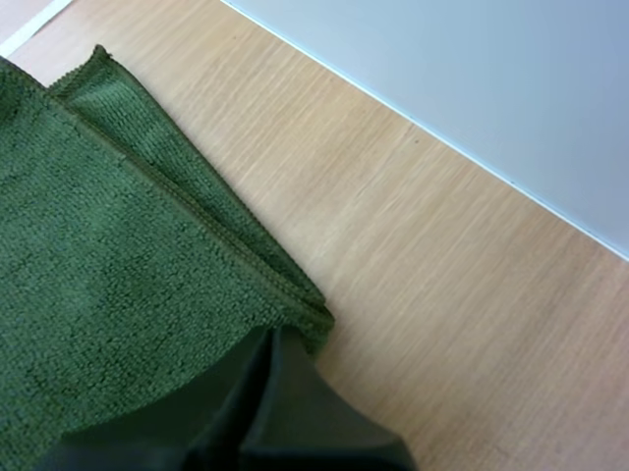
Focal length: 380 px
> Estimate the distance that separates the surface at (216, 247) and the surface at (31, 68). Report lengths in millimetres. No need to be exact. Just the number.
165
> Which is closer to the camera if you compare the surface at (361, 247) and the surface at (31, 68)?
surface at (361, 247)
> Report the depth value at the surface at (590, 222). Report lengths in millimetres. No need to be exact. Just the number.
132
> Depth reading at the surface at (550, 70)? Report lengths in millimetres. No need to be exact. Just the number.
153
> What's the distance from my viewpoint to the surface at (98, 293)? Report lengths in millimetres. No need to be exact. Just the number.
140
